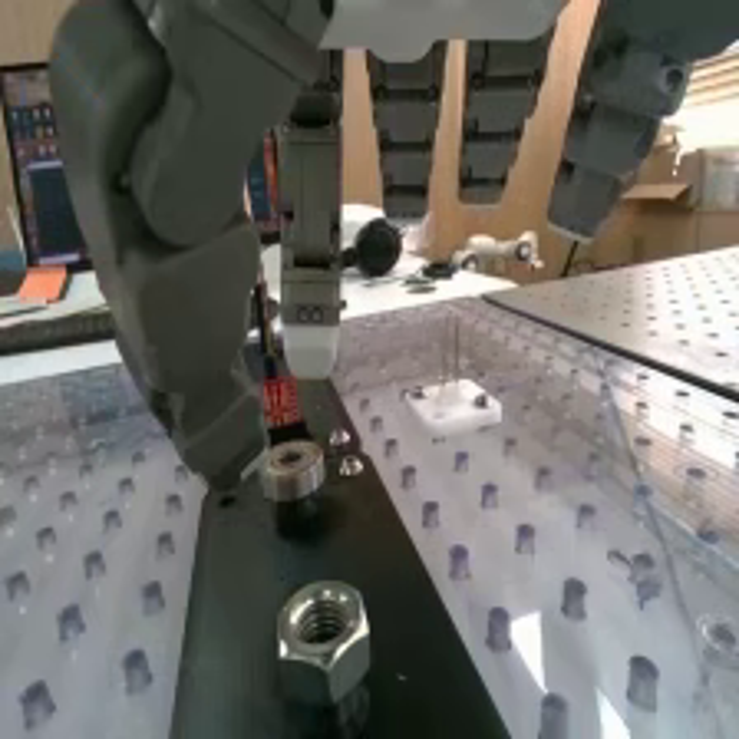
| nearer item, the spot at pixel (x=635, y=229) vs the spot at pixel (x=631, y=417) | The spot at pixel (x=631, y=417) |
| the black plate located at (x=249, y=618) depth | 12.3 cm |
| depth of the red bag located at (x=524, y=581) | No red bag in this image |
